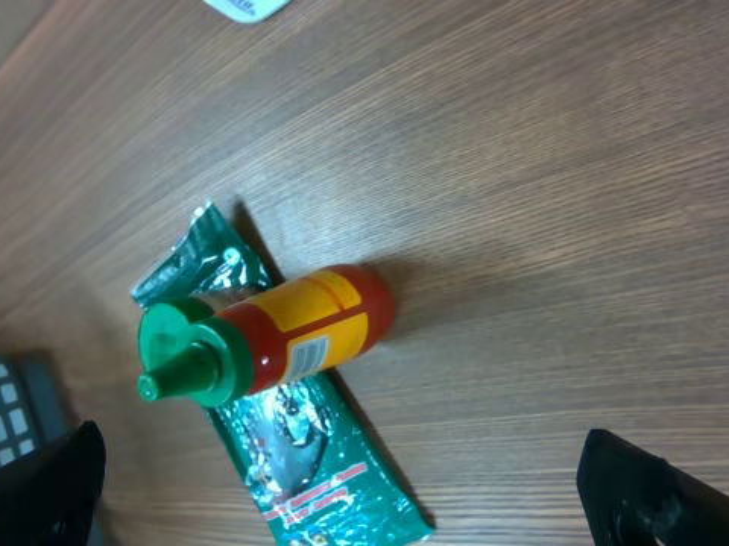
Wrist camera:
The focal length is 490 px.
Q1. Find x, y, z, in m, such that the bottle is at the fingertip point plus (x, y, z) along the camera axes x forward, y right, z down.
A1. (0.121, -0.053, 0.001)

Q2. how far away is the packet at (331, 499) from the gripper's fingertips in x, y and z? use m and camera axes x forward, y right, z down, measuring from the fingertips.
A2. (0.274, -0.007, 0.137)

